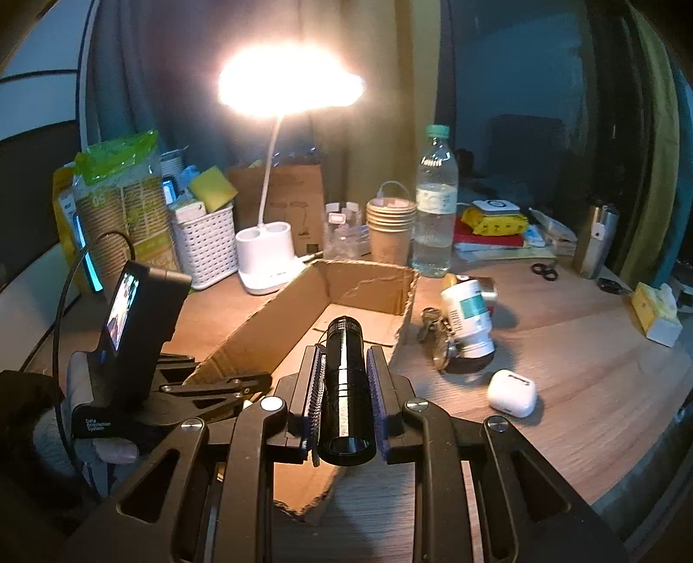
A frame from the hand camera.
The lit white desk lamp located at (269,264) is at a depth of 40.7 centimeters.
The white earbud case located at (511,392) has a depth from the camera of 19.5 centimeters.
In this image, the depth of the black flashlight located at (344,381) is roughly 10.2 centimeters.
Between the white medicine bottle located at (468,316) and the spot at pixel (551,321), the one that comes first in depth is the white medicine bottle located at (468,316).
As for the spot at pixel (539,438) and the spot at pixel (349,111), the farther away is the spot at pixel (349,111).
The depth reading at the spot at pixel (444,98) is 48.3 centimeters.
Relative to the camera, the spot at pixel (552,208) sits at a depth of 60.5 centimeters.
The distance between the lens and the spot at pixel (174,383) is 17.3 centimeters.
